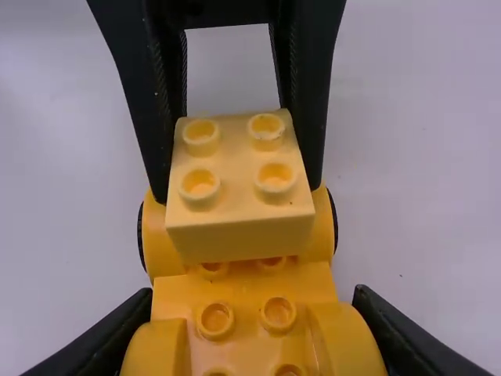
To fit around the pale yellow block near (239,176), the fingers should spread 0.03 meters.
Relative to the camera, the pale yellow block near (239,176) sits at a depth of 0.07 meters.
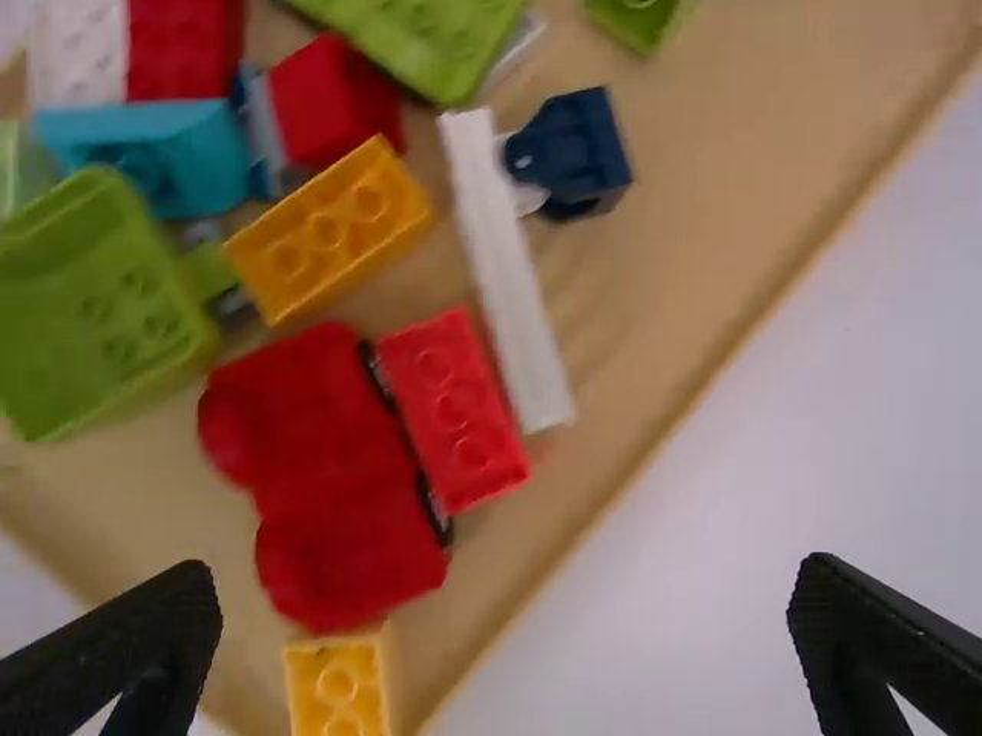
To fit around the orange brick near (332,230), the fingers should spread 0.03 meters.
Relative to the camera, the orange brick near (332,230) sits at a depth of 0.19 meters.
